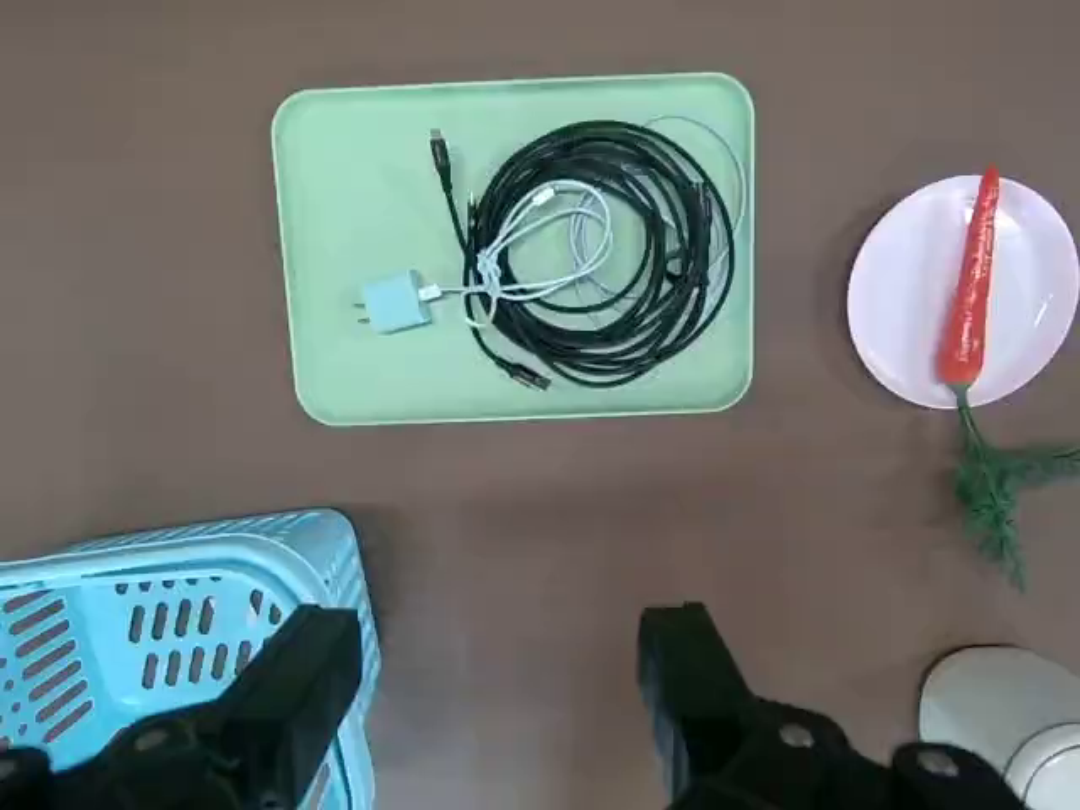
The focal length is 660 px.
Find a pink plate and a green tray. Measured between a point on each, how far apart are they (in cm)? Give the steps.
Pink plate: at (895, 323), depth ≈ 53.2 cm
Green tray: at (340, 169), depth ≈ 52.2 cm
Gap across the image ≈ 46.8 cm
Depth gap = 53.2 - 52.2 = 1.0 cm
Total distance = √(gap across the image² + depth gap²) = √(46.8² + 1.0²) = 46.8 cm
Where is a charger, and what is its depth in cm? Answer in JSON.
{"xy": [397, 304], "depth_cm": 52.8}
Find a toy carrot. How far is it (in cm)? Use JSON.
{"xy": [971, 279], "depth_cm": 51.1}
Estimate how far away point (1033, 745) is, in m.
0.464
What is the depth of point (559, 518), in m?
0.566
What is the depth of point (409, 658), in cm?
58.8
